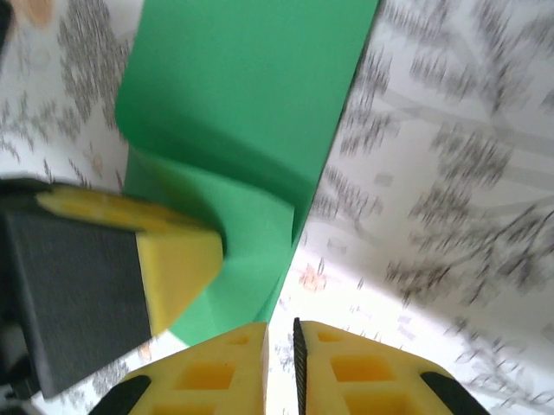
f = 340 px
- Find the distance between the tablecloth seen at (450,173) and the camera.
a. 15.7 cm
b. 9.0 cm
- b
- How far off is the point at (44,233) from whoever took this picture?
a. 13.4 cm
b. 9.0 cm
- b
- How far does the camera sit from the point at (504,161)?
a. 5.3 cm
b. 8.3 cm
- b
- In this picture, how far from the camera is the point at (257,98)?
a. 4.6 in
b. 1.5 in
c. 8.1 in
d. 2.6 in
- a
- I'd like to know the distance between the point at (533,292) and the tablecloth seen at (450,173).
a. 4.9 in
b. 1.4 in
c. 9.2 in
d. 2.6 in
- b
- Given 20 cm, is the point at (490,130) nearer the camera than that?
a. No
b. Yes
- b
